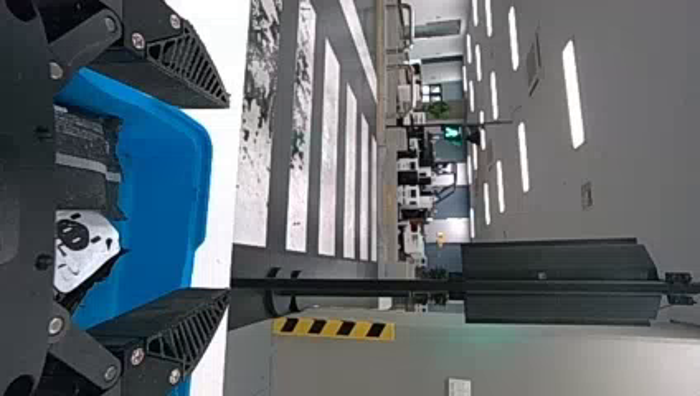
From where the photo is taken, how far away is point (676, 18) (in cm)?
253.2

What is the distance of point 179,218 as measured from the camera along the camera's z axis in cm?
35.3

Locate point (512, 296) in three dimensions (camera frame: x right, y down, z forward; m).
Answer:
(0.637, 0.403, 1.440)

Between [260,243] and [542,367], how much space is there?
173.7cm

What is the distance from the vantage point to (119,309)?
33.5 centimetres

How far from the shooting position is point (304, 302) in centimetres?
285.8

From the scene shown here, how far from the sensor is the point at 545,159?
15.321ft

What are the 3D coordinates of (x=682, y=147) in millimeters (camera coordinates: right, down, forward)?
(2204, -329, 2391)

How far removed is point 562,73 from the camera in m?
4.260

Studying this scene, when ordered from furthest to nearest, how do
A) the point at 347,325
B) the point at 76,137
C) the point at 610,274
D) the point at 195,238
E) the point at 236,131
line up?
the point at 347,325 → the point at 610,274 → the point at 236,131 → the point at 195,238 → the point at 76,137

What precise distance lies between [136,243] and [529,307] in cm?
147.2

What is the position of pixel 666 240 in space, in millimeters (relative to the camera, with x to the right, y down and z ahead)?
(2169, 304, 2475)

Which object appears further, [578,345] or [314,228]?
[314,228]

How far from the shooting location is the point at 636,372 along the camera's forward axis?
176.7cm

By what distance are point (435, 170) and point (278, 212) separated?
196.19 inches

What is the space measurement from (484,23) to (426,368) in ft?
21.359

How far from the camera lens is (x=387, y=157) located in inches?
270.13

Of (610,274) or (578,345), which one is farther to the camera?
(578,345)

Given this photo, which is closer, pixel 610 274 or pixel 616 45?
pixel 610 274

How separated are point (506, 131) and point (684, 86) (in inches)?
146.00

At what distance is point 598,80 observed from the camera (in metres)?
3.477

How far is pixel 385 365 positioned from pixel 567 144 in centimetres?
340.1

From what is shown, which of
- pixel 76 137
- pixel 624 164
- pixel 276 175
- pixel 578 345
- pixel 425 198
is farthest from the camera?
pixel 425 198
